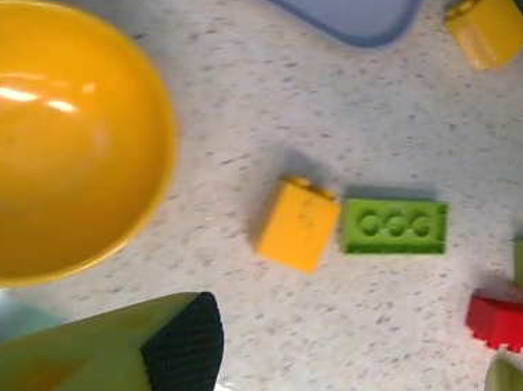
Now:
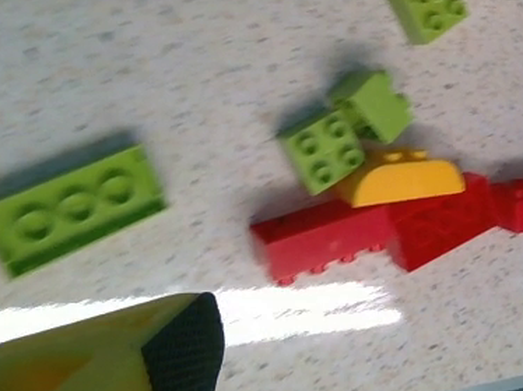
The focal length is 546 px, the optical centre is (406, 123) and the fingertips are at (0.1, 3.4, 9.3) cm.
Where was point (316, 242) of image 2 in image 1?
out of view
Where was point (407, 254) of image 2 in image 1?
out of view
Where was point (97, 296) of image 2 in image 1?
[365, 296]
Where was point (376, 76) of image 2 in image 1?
out of view
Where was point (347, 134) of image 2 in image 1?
out of view
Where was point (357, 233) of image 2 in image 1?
out of view
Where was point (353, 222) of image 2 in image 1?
out of view
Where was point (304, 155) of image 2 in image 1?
out of view
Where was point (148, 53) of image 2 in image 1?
[468, 148]
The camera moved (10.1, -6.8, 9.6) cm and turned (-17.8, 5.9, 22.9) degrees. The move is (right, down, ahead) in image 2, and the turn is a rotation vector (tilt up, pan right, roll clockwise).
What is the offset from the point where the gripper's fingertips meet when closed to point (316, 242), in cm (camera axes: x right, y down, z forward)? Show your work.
Match in image 1: out of view, so can't triangulate
Depth: about 25.3 cm
Right of the camera = (x - centre x) * depth / focal length = (316 - 406) * 25.3 / 546 = -4.2 cm
Down from the camera = (y - centre y) * depth / focal length = (242 - 123) * 25.3 / 546 = 5.5 cm
From the fingertips = (right, down, depth) - fingertips = (-4.2, 5.5, 25.3) - (0.1, 3.4, 9.3) = (-4.3, 2.1, 16.0) cm
Between the fingers? no
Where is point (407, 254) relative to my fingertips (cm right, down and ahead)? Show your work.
Match in image 1: out of view, so can't triangulate
Depth: about 28.8 cm
Right of the camera = (x - centre x) * depth / focal length = (407 - 406) * 28.8 / 546 = 0.1 cm
Down from the camera = (y - centre y) * depth / focal length = (254 - 123) * 28.8 / 546 = 6.9 cm
From the fingertips = (right, down, depth) - fingertips = (0.1, 6.9, 28.8) - (0.1, 3.4, 9.3) = (0.0, 3.5, 19.5) cm
Between the fingers? no
